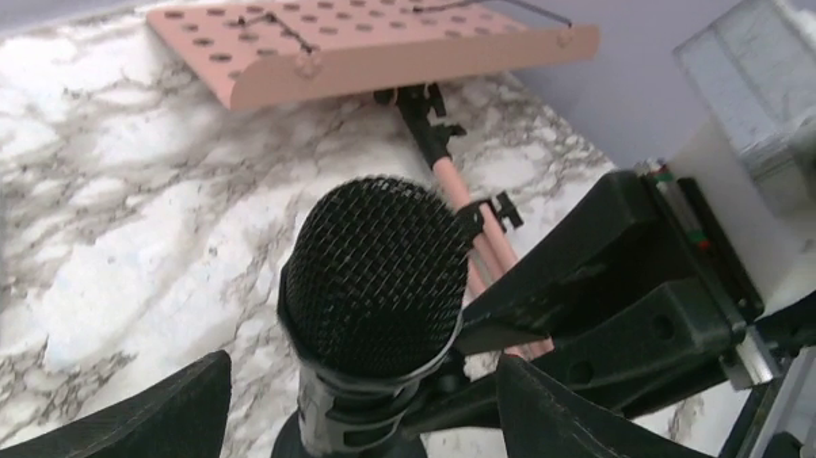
Prompt: A gripper starting at the camera moves straight at a fixed speed. Which of the black clamp at column 471, row 217 or the black microphone at column 374, row 273 takes less time to reach?
Response: The black microphone.

Prompt: Pulled directly away from the camera, would the black clamp at column 471, row 217 lead the way ahead of the black microphone at column 374, row 273?
Response: Yes.

